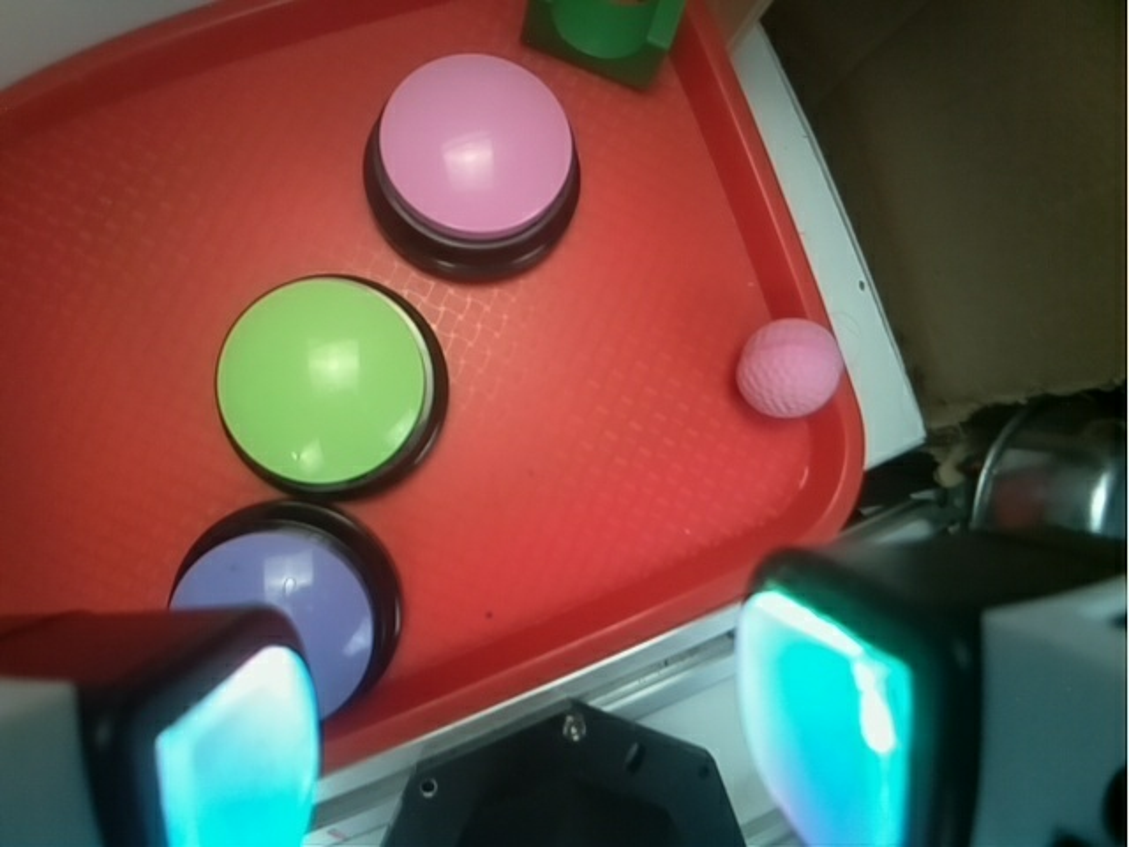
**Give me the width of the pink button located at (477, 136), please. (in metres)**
Looks like 0.072 metres.

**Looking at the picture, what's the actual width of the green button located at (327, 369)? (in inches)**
roughly 2.9 inches

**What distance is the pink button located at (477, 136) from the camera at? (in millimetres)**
I'd estimate 209 millimetres.

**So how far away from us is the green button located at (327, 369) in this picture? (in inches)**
That's 7.9 inches.

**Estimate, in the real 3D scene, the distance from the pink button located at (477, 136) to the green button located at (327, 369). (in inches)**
I'd say 3.9 inches.

